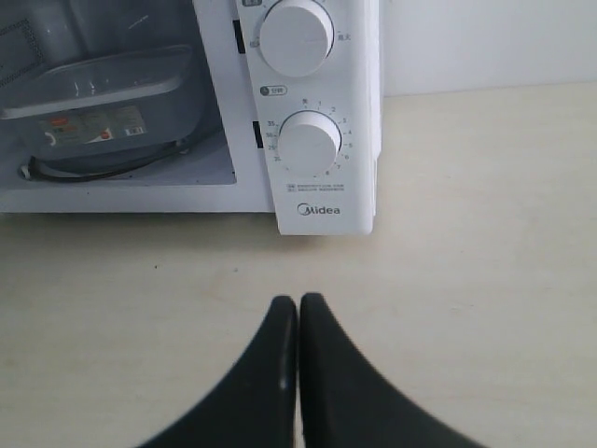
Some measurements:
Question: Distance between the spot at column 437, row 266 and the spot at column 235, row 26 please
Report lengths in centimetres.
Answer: about 23.4 cm

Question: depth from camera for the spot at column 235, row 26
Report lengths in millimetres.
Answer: about 314 mm

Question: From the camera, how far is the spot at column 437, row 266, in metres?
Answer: about 0.364 m

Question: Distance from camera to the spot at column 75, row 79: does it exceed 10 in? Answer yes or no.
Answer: yes

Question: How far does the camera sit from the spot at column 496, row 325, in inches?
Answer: about 12.2 in

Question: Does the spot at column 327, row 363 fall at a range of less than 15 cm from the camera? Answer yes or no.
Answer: yes

